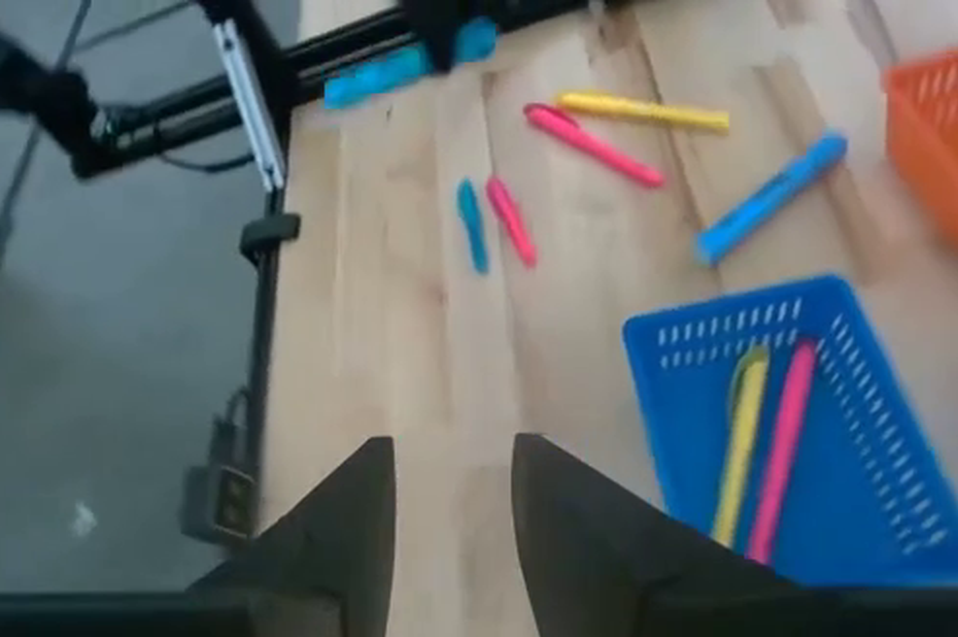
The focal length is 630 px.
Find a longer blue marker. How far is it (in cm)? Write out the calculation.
Pixel: (774, 195)
Edges: (699, 254), (844, 138)
Size in the image = √((844 - 699)² + (254 - 138)²) = 186 px
Physical size ≈ 12.1 cm
Depth = focal length × physical size / size in the image = 630 × 12.1 / 186 = 41.0 cm
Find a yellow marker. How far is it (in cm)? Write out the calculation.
Pixel: (646, 111)
Edges: (554, 97), (727, 122)
Size in the image = √((727 - 554)² + (122 - 97)²) = 175 px
Physical size ≈ 13.1 cm
Depth = focal length × physical size / size in the image = 630 × 13.1 / 175 = 47.2 cm
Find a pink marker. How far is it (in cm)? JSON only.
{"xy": [789, 447], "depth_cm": 33.4}
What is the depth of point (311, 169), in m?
0.597
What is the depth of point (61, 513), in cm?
157.8
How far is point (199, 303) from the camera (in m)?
1.731
